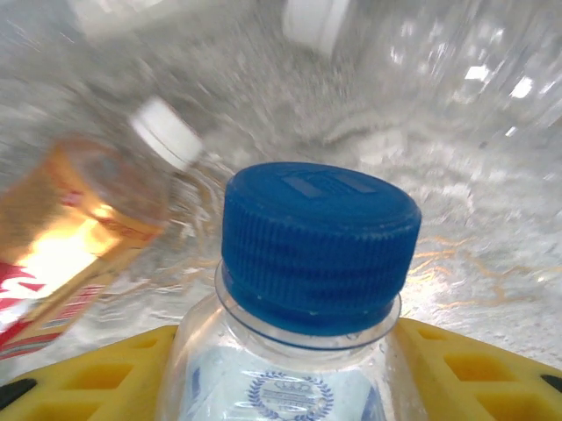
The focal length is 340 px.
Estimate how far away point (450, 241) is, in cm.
17.2
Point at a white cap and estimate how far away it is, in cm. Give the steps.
Pixel: (156, 123)
Edges: (140, 107), (194, 160)
Span in the image = √((194 − 140)² + (160 − 107)²) = 76 px
Actual span ≈ 3.1 cm
Depth = focal length × actual span / span in the image = 340 × 3.1 / 76 = 13.9 cm
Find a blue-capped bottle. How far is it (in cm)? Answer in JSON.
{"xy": [290, 344], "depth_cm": 7.2}
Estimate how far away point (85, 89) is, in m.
0.174
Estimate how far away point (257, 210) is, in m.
0.067
